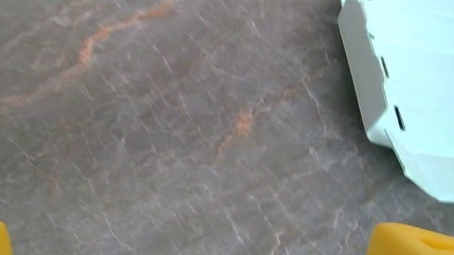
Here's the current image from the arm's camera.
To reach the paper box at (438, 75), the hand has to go right.
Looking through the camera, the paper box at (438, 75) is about 34.3 centimetres away.
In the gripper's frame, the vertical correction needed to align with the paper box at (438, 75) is 6.8 centimetres down.
